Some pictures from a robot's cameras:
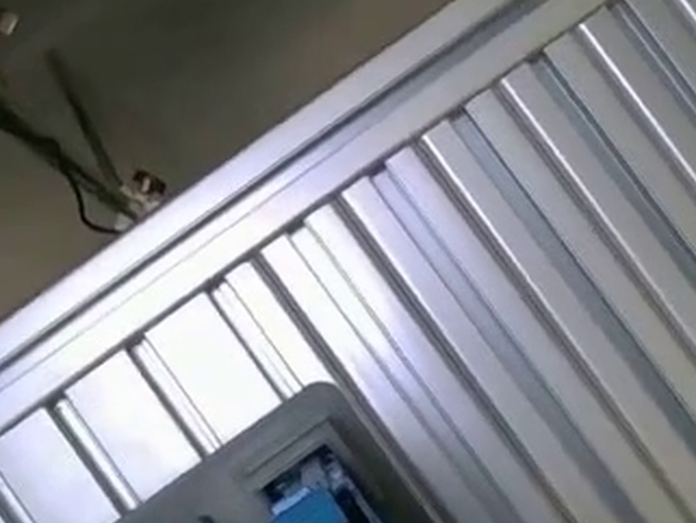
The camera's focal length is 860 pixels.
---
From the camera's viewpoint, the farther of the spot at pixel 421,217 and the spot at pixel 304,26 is the spot at pixel 304,26.
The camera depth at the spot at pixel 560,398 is 34 cm.
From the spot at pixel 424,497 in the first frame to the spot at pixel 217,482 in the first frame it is 8 cm.
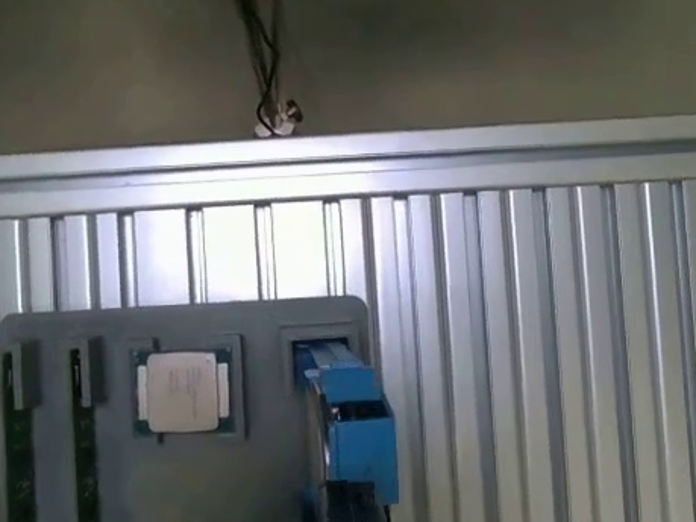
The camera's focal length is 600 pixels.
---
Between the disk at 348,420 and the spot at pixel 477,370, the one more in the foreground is the disk at 348,420.
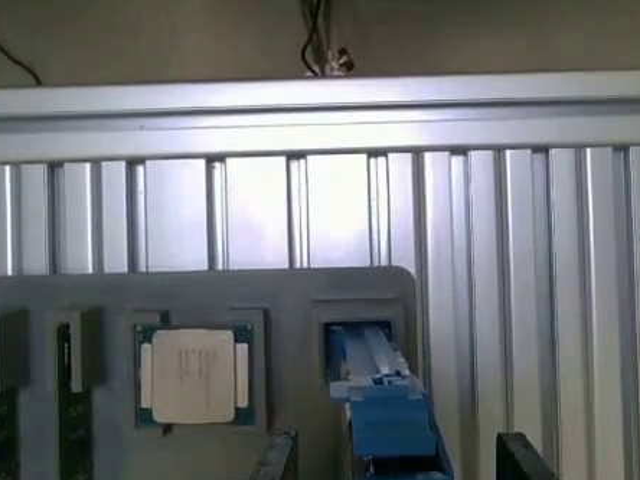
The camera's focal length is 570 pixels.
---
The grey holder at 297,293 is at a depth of 27 cm.
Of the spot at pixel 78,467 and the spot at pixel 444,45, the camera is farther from the spot at pixel 444,45.
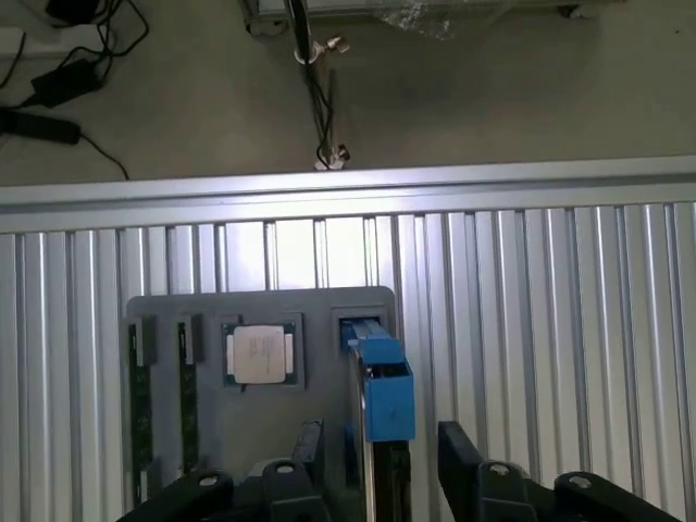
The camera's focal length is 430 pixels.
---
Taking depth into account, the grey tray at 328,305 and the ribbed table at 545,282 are 17 cm apart.
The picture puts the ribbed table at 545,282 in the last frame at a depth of 34 cm.
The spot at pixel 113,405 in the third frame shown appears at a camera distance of 27 cm.
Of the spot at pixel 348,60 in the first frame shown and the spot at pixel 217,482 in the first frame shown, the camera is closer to the spot at pixel 217,482 in the first frame shown.
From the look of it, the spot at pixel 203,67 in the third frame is 113 cm from the camera.
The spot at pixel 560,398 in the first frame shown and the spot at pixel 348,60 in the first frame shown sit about 95 cm from each other.
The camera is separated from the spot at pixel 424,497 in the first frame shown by 33 cm.
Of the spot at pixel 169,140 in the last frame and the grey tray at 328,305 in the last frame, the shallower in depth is the grey tray at 328,305 in the last frame.
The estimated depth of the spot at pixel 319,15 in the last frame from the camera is 113 cm.
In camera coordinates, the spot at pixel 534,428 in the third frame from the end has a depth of 34 cm.
